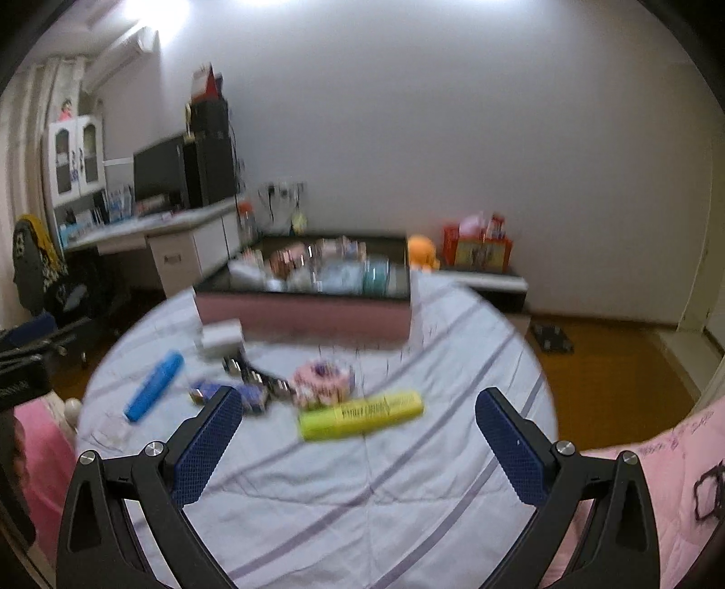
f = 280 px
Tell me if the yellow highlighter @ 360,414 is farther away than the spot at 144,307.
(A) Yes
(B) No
(B)
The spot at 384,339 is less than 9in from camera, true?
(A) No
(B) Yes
(A)
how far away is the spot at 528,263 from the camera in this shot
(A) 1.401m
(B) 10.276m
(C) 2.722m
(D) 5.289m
(A)
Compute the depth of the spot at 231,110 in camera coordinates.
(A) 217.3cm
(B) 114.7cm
(B)
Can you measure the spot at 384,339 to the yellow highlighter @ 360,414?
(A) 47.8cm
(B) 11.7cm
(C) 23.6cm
(B)
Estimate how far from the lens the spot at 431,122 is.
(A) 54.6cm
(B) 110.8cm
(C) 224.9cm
(B)
